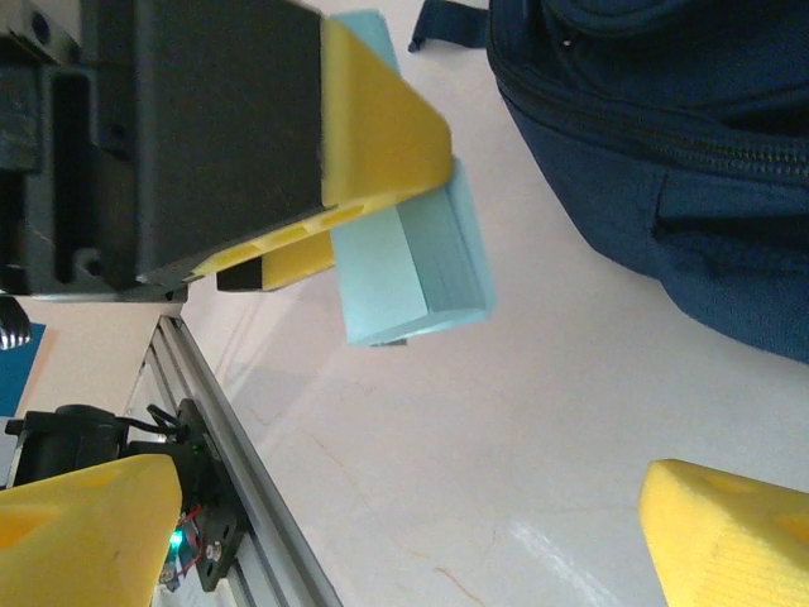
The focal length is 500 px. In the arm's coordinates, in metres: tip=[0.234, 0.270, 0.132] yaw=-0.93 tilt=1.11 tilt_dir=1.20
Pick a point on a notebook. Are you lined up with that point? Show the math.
Notebook: at (417, 266)
Going straight down, the gripper lands at: (664, 494)
Gap right in the picture ≈ 0.004 m
Gap up in the picture ≈ 0.043 m
Picture right, in the arm's axes = (cos(yaw), sin(yaw)) = (cos(-0.93), sin(-0.93)) = (0.598, -0.802)
Picture up, in the arm's axes = (-sin(yaw), cos(yaw)) = (0.802, 0.598)
Move = gap right × picture right + gap up × picture up = 0.004 × (0.598, -0.802) + 0.043 × (0.802, 0.598) = (0.037, 0.023) m
New position = tip + move = (0.234, 0.270) + (0.037, 0.023) = (0.271, 0.293) m
Length of the move = √(0.037² + 0.023²) = 0.044 m
Lined up (within 0.02 m)? 0.044 ≥ 0.02, so no
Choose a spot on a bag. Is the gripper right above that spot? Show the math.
Bag: at (670, 141)
Going straight down, the gripper lands at: (664, 494)
Gap right in the picture ≈ 0.044 m
Gap up in the picture ≈ 0.084 m
Picture right, in the arm's axes = (cos(yaw), sin(yaw)) = (cos(-0.93), sin(-0.93)) = (0.598, -0.802)
Picture up, in the arm's axes = (-sin(yaw), cos(yaw)) = (0.802, 0.598)
Move = gap right × picture right + gap up × picture up = 0.044 × (0.598, -0.802) + 0.084 × (0.802, 0.598) = (0.094, 0.015) m
New position = tip + move = (0.234, 0.270) + (0.094, 0.015) = (0.328, 0.285) m
Length of the move = √(0.094² + 0.015²) = 0.095 m
Lined up (within 0.02 m)? 0.095 ≥ 0.02, so no
